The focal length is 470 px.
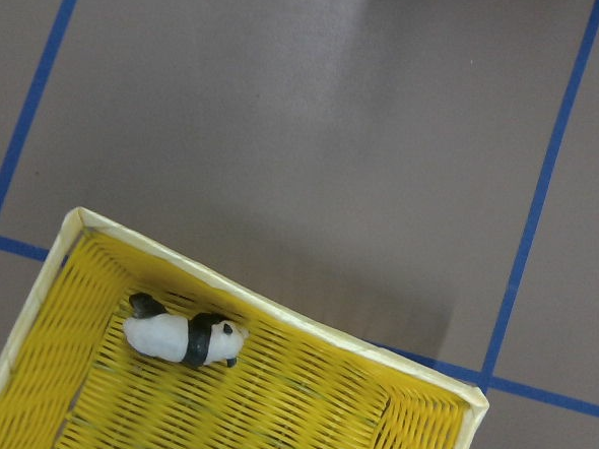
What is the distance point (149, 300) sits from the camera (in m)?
0.33

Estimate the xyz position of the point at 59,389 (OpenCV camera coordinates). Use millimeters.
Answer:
(-163, 112, 315)

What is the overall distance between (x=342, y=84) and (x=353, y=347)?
7.84 inches

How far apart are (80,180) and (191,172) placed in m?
0.08

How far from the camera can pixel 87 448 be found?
336 mm

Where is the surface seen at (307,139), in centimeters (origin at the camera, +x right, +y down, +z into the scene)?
(0.6, -6.5, 35.7)

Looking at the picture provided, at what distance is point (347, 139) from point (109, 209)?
0.608ft

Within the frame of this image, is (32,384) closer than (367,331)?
Yes

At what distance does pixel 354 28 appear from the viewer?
358 mm

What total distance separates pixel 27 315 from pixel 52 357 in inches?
1.74

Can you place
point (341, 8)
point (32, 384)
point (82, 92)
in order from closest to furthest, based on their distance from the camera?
point (32, 384), point (82, 92), point (341, 8)

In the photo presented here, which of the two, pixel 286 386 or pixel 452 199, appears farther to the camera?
pixel 452 199

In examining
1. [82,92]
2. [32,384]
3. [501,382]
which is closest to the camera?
[32,384]

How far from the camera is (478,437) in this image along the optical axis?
1.260 feet

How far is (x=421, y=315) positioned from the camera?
0.37 metres

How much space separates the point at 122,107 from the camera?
0.34 meters

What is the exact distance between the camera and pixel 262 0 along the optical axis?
348 mm

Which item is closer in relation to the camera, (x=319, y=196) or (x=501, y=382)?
(x=319, y=196)

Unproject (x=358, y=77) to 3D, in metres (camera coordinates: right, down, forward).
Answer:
(0.046, -0.113, 0.360)

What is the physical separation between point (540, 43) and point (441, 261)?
194 mm

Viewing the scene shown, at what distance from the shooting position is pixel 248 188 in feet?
1.16

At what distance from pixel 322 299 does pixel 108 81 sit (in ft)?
0.74

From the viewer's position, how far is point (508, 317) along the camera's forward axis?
384mm
